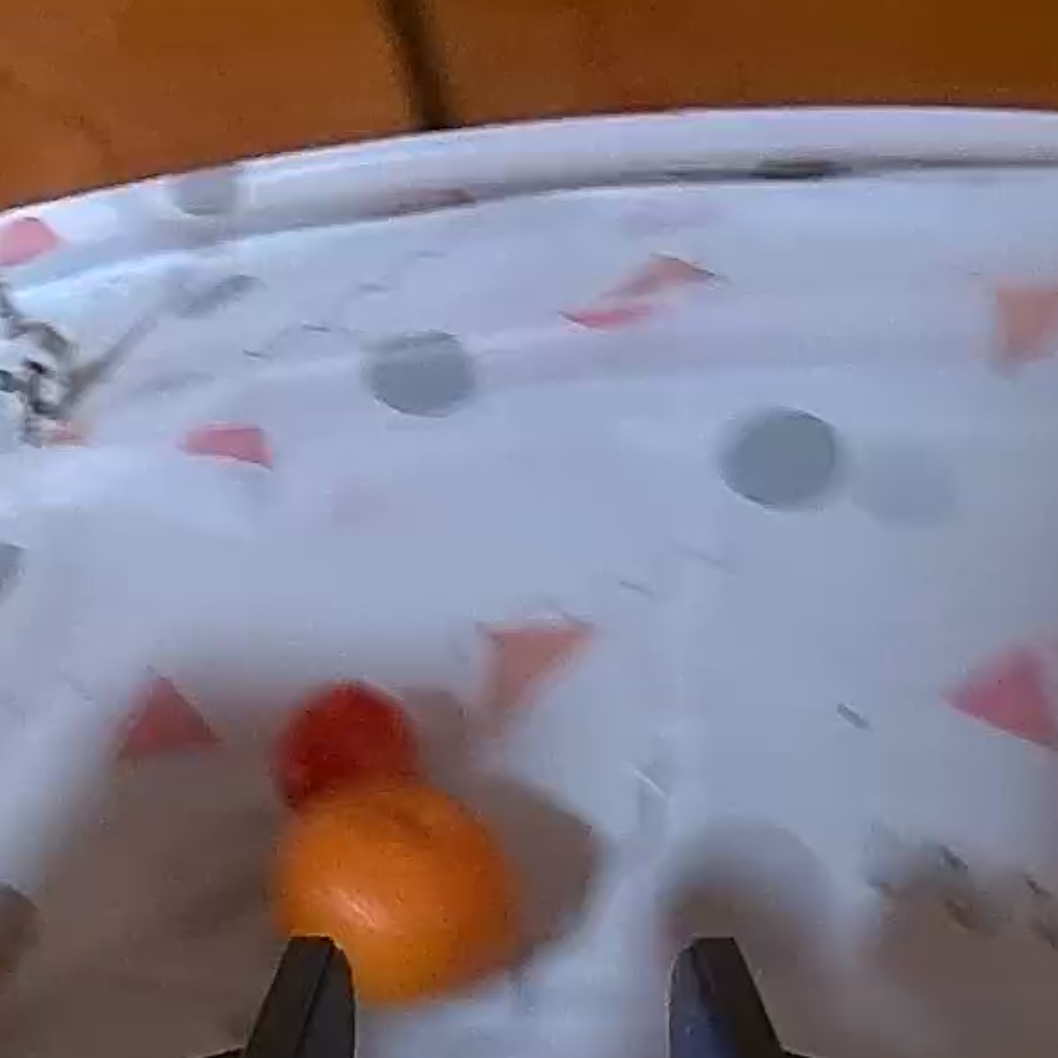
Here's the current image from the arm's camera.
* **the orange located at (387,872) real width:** 4cm
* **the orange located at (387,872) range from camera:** 17cm
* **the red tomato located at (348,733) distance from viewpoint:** 21cm
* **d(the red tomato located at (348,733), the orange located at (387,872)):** 4cm
